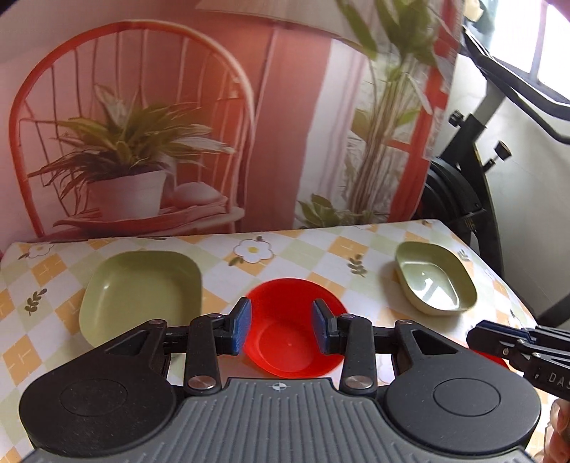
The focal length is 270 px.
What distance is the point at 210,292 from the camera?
331 millimetres

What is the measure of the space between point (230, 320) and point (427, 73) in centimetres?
66.4

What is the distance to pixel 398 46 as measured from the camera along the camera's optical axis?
0.40m

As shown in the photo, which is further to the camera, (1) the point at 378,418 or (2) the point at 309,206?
(2) the point at 309,206

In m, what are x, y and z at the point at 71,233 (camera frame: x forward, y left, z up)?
(0.396, 0.398, 0.013)

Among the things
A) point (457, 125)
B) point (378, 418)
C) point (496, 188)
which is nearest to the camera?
point (378, 418)

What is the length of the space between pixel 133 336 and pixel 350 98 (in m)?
0.52

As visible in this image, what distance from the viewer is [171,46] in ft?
0.88

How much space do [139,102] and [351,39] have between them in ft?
1.22

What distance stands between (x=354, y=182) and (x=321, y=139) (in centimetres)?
15.4

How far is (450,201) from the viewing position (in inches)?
27.45

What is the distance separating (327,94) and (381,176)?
0.27 meters

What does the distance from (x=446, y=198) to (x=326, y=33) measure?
0.62m

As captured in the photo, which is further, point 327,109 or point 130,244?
point 327,109

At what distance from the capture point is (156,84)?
0.30 meters

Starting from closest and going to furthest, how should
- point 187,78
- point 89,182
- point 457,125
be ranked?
point 187,78 → point 89,182 → point 457,125

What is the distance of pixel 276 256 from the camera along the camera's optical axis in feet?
1.32

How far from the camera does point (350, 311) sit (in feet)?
1.11

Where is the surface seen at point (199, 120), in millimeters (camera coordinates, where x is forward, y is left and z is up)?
(379, 126, 189)

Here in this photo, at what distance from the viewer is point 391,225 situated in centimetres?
51.8

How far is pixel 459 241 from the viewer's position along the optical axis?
51.5cm

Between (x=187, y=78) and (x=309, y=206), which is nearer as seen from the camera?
(x=187, y=78)

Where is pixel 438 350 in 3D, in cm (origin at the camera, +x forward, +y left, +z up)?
(7.2, -5.3, -3.7)
